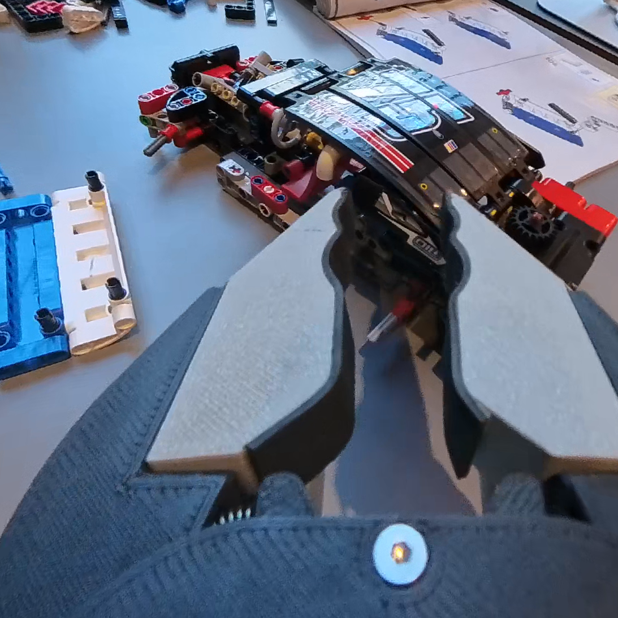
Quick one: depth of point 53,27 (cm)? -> 33.2 cm
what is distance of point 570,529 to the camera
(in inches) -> 2.0 in
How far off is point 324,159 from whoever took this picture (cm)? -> 18.0 cm
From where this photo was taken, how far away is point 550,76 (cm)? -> 32.9 cm
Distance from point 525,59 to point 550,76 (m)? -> 0.029 m
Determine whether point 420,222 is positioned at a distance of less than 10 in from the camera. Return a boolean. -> true
